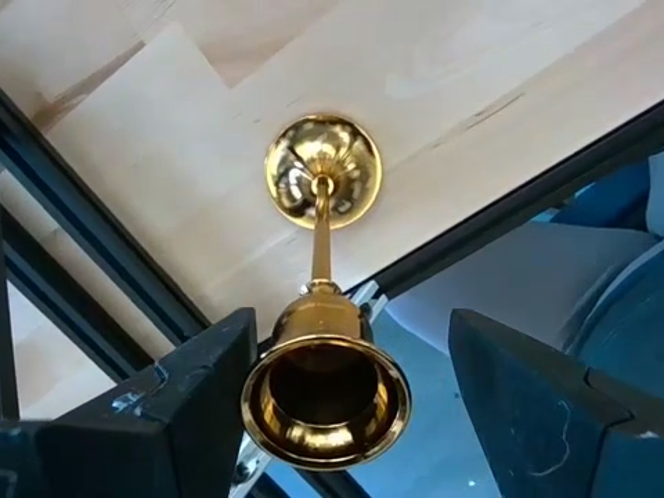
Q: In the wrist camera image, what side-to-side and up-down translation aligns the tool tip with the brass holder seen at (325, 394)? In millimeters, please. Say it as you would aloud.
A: Left seven millimetres, down seven millimetres.
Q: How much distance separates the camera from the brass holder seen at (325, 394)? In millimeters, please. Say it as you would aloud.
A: Ninety-seven millimetres.
